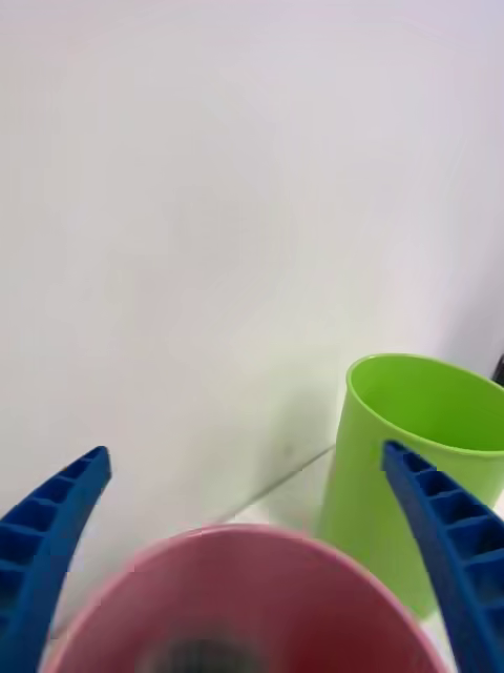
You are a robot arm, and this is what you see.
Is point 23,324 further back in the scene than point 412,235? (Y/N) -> N
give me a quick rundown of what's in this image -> Two blue gripper fingers sit either side of a pink round container, with a green container to the right and a plain pale wall behind.
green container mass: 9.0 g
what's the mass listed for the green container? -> 9.0 g
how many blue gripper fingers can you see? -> There are two blue gripper fingers in view.
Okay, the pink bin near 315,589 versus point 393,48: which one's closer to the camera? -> the pink bin near 315,589
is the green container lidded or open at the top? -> open at the top
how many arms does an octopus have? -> An octopus has eight arms.
